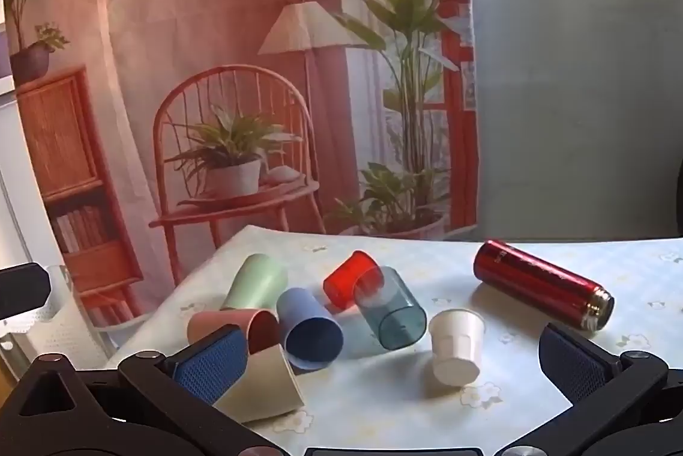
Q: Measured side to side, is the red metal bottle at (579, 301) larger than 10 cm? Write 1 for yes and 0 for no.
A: 0
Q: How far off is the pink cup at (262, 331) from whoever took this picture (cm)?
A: 50.2
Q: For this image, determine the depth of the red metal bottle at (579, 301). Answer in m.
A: 0.496
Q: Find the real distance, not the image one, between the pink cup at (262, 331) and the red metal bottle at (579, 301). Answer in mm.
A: 376
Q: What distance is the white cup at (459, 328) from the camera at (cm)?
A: 46.8
